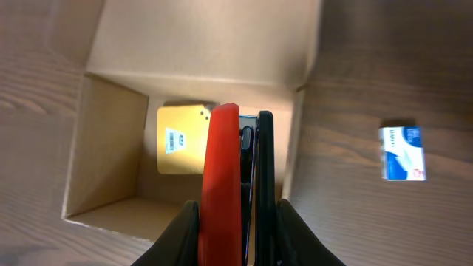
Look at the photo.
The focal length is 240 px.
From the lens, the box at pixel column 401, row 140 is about 9.0 in away.
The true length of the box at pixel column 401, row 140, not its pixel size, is 2.1 in.
